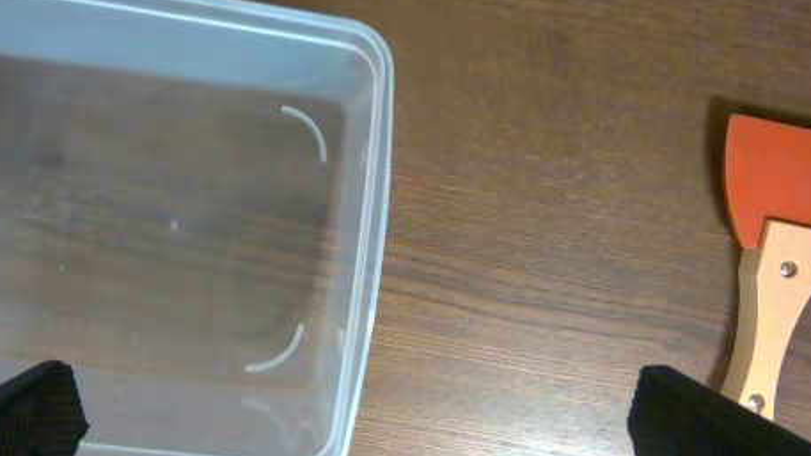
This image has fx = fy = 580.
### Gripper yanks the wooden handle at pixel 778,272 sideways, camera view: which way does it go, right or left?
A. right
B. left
B

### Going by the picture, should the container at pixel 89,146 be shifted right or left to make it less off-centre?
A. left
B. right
B

